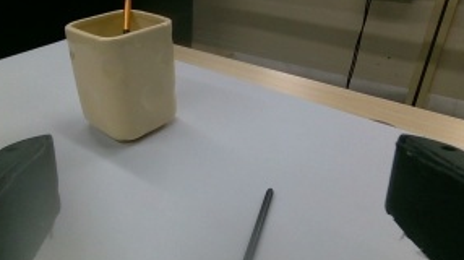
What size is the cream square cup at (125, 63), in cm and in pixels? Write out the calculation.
Physical size ≈ 13.6 cm
Edge pixels: (115, 11), (140, 137)
Apparent size = √((140 − 115)² + (137 − 11)²) = 128 px
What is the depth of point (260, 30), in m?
1.566
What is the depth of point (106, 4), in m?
1.044
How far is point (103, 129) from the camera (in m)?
0.363
